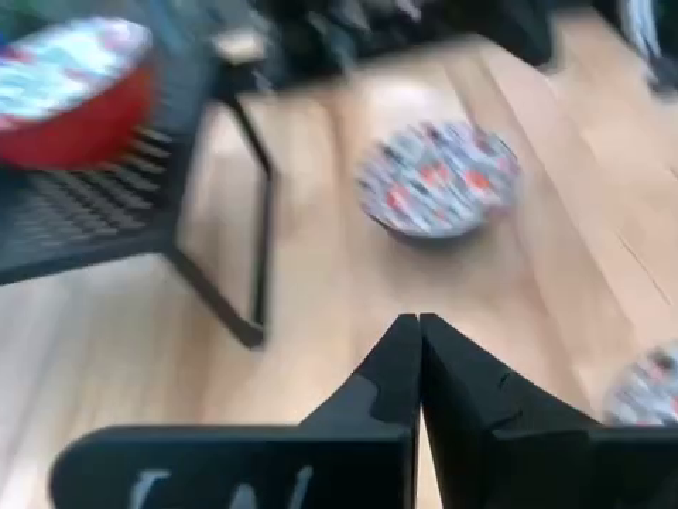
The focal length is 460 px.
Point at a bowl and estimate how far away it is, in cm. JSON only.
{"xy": [437, 181], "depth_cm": 39.7}
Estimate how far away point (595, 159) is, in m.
0.40
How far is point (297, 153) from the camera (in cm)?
49.3
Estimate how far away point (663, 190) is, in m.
0.37
